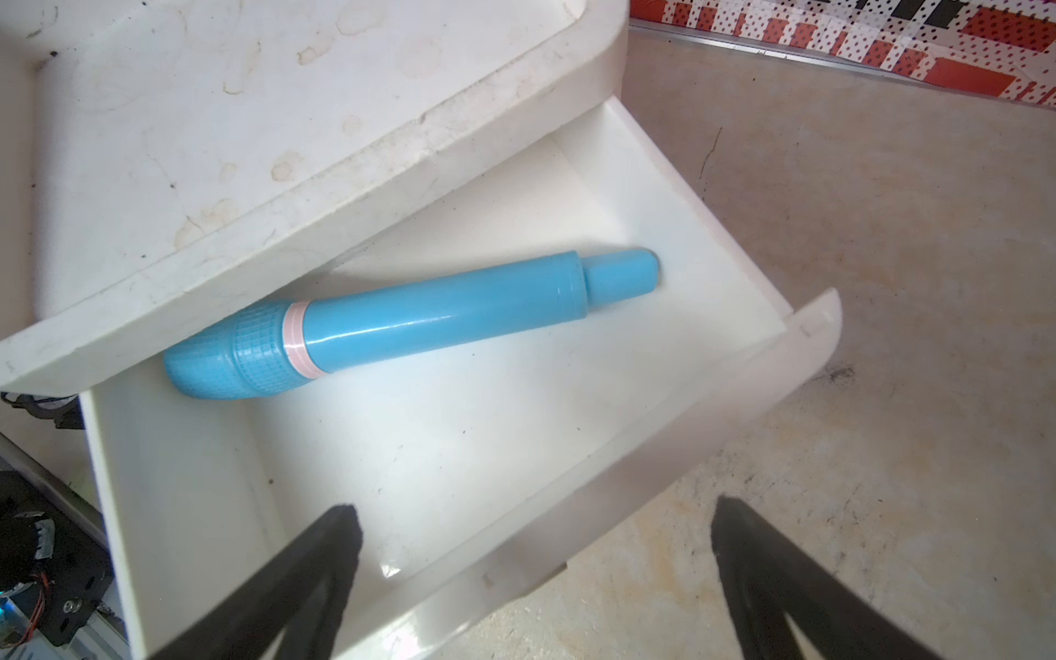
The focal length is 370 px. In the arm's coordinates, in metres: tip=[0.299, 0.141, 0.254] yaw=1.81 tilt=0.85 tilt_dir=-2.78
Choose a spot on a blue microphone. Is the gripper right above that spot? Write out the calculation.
Blue microphone: pixel (411, 320)
Spot straight below the gripper: (544, 525)
Offset right in the picture ≈ -0.064 m
Offset up in the picture ≈ 0.077 m
Picture right, in the arm's axes = (cos(yaw), sin(yaw)) = (cos(1.81), sin(1.81)) = (-0.237, 0.972)
Picture up, in the arm's axes = (-sin(yaw), cos(yaw)) = (-0.972, -0.237)
Move = offset right * picture right + offset up * picture up = -0.064 * (-0.237, 0.972) + 0.077 * (-0.972, -0.237) = (-0.060, -0.080) m
Goal = tip + move = (0.299, 0.141) + (-0.060, -0.080) = (0.239, 0.061) m
Length of the move = sqrt((-0.060)^2 + (-0.080)^2) = 0.100 m
Lined up (within 0.02 m)? 0.100 >= 0.02, so no
